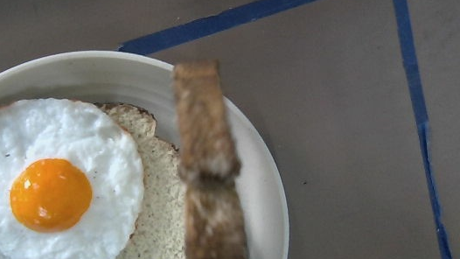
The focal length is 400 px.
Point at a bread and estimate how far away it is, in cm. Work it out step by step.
Position in the image: (210, 165)
Opposite edges: (184, 216), (241, 212)
Apparent size = sqrt((241 - 184)^2 + (216 - 212)^2) = 57 px
Physical size ≈ 1.8 cm
Depth = focal length * physical size / apparent size = 400 * 1.8 / 57 = 12.6 cm
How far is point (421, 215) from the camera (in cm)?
27.9
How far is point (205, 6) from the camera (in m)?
0.224
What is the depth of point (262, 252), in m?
0.235
